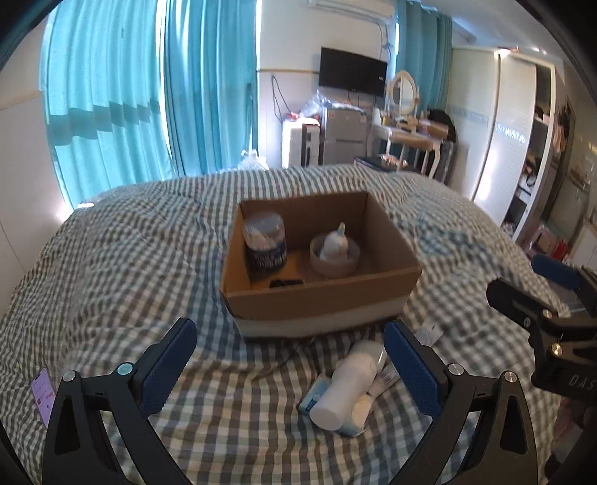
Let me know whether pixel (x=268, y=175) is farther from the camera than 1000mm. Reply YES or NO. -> NO
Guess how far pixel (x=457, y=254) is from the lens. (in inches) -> That's 13.3in.
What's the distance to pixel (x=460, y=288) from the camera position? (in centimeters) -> It's roughly 27.0cm from the lens.
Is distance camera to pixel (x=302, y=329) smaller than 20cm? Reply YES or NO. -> NO
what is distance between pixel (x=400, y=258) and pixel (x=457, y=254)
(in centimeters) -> Around 17.8cm.
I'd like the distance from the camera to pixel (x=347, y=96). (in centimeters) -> I'd estimate 182.9cm.
